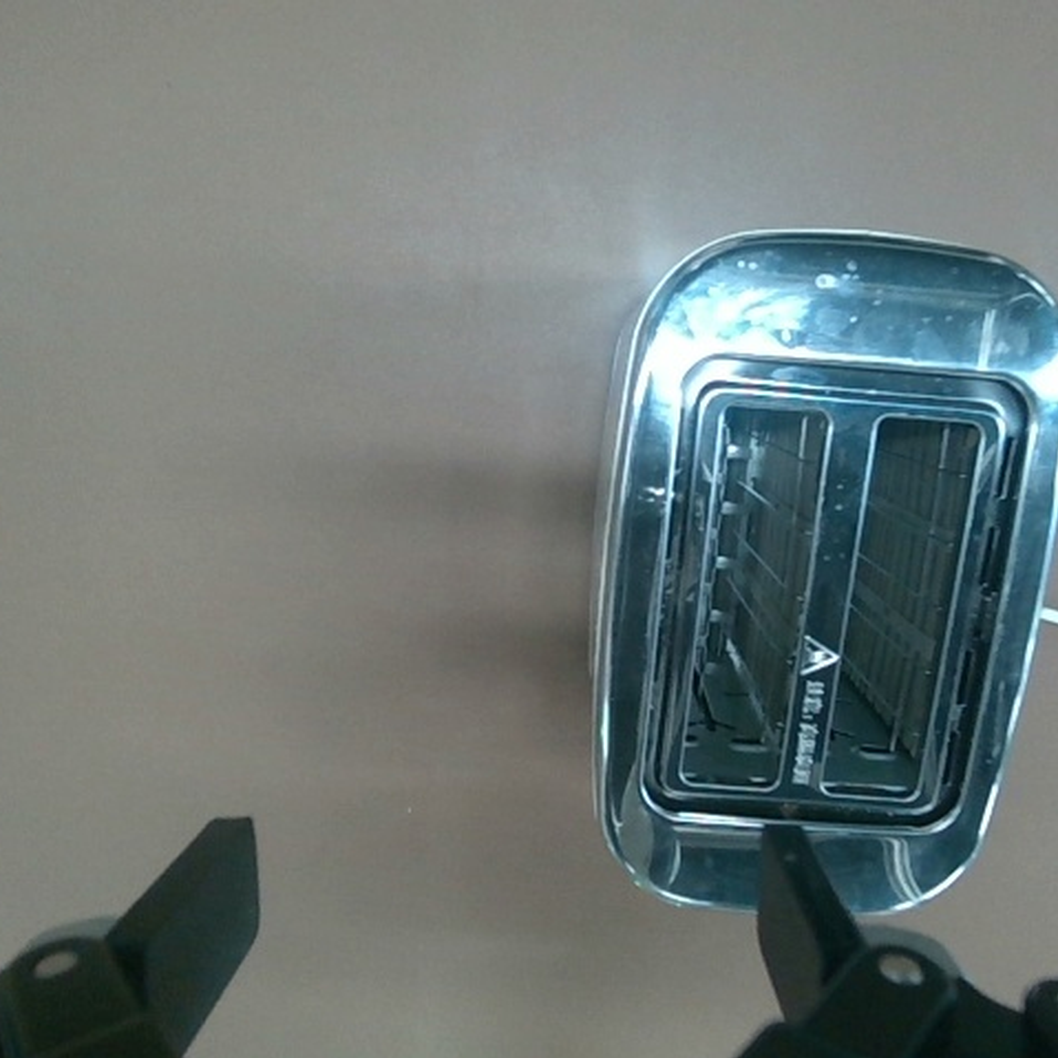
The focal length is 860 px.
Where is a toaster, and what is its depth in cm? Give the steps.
Location: (836, 599)
Opposite edges: (598, 547), (1043, 599)
Apparent size = sqrt((1043 - 598)^2 + (599 - 547)^2) = 448 px
Real size: about 15.9 cm
Depth = focal length * real size / apparent size = 860 * 15.9 / 448 = 30.5 cm
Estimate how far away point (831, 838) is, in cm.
31.7
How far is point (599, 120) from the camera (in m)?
0.43
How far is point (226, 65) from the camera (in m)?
0.43
